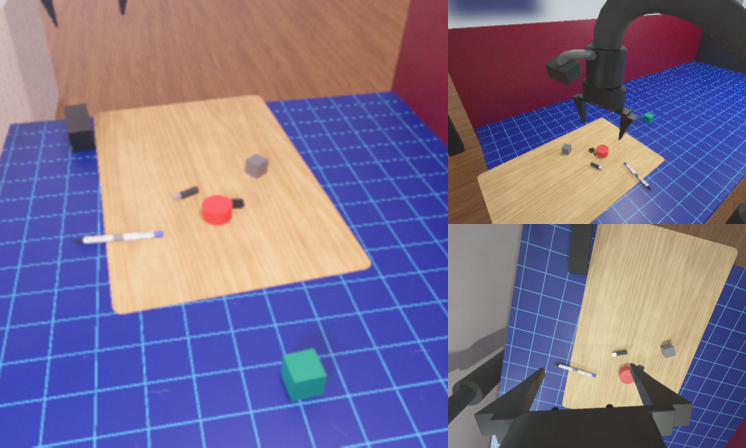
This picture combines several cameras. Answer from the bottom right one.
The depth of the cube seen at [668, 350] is 43.7 cm.
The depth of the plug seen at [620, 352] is 45.0 cm.
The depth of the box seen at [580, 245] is 33.3 cm.
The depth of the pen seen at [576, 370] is 46.5 cm.
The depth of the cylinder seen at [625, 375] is 45.9 cm.
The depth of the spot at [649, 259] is 38.8 cm.
